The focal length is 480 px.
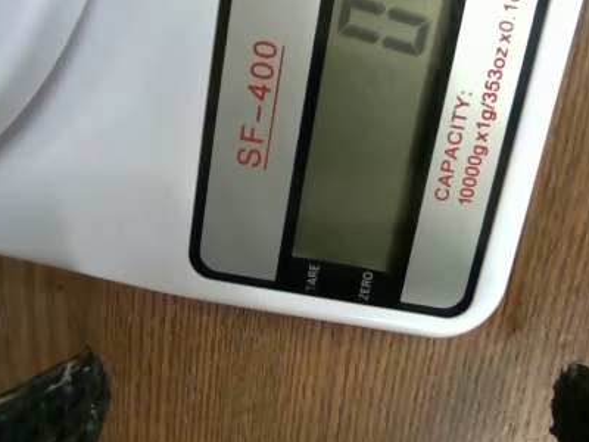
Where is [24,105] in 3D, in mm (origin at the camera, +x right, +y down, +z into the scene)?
(-46, -20, 87)

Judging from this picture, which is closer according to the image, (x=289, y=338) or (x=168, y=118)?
(x=168, y=118)

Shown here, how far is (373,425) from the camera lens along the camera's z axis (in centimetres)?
11.9

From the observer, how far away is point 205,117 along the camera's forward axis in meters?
0.088

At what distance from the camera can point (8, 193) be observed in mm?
97

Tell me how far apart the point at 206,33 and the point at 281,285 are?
0.157ft

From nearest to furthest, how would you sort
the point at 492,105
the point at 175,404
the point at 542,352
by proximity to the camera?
the point at 492,105 → the point at 542,352 → the point at 175,404

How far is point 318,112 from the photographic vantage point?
0.284 ft

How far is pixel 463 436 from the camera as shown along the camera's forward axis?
0.114 m

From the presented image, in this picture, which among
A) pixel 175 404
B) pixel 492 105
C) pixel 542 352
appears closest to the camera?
pixel 492 105

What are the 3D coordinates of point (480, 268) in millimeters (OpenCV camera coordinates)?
(36, 9, 90)

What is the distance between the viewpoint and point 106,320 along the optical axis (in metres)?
0.129

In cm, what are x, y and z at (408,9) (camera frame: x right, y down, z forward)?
(2.0, -3.7, 8.1)

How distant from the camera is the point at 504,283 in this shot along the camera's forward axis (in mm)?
91

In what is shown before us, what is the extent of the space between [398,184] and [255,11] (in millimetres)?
40

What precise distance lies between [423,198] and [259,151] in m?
0.032

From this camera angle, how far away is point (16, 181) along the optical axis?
96 mm

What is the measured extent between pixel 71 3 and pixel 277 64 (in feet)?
0.113

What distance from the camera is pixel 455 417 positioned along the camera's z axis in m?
0.114

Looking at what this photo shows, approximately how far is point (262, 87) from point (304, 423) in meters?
0.084

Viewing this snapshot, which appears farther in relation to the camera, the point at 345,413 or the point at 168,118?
the point at 345,413
